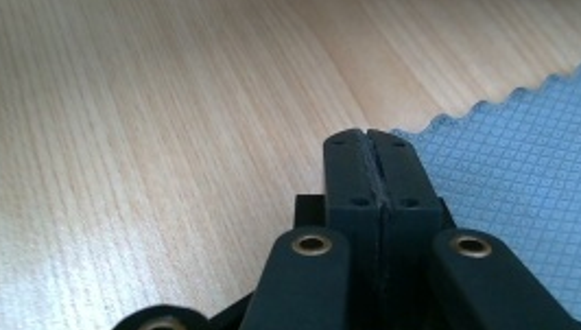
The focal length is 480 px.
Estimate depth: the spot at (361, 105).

13.5 cm

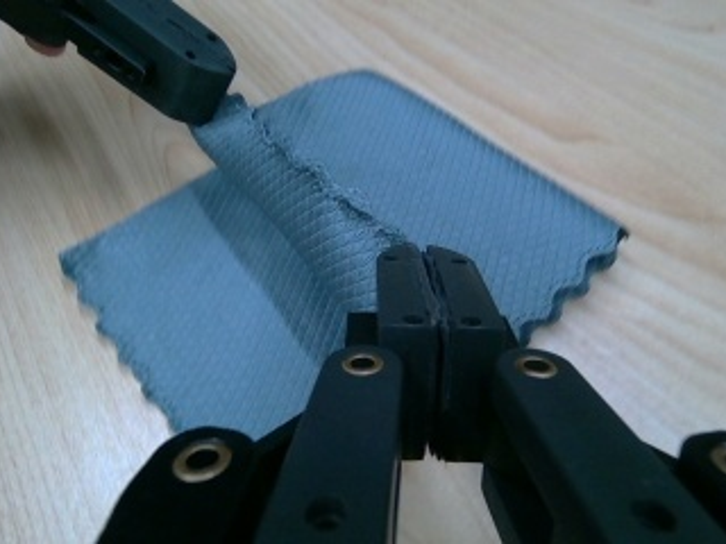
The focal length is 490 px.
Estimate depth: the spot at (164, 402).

12.9 cm

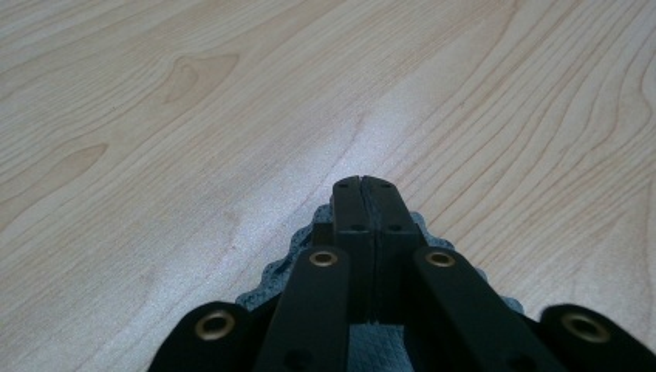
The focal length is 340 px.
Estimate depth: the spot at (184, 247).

11.6 cm

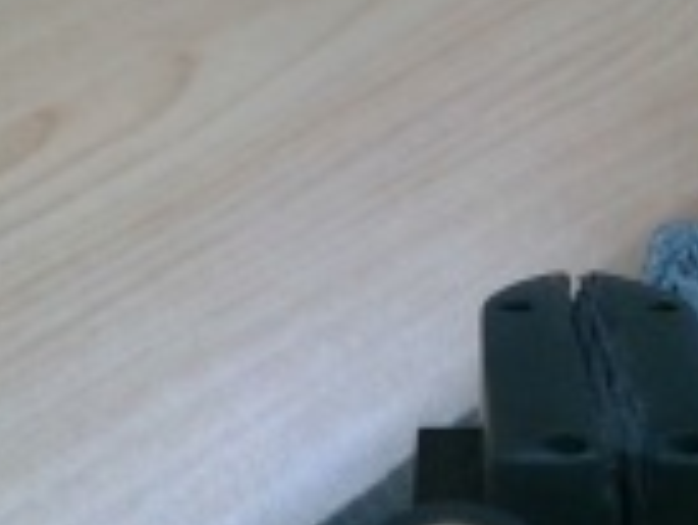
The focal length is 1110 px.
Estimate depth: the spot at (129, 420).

19.1 cm

